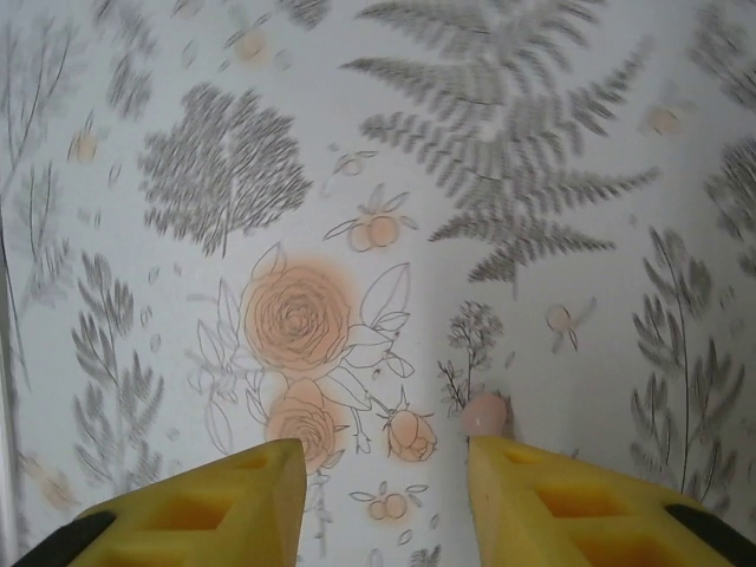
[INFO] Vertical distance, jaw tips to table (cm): 6.9
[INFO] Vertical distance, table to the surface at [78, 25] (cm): 0.0
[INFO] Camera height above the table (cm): 16.1
